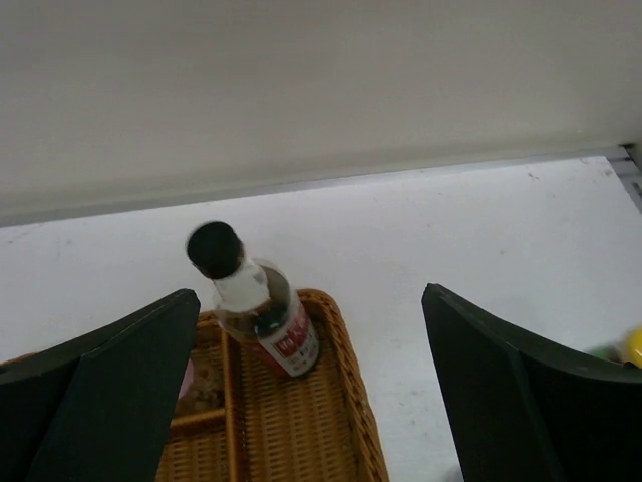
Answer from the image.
| end effector tip to the brown wicker tray at pixel [306, 429] distance | 30.7 centimeters |
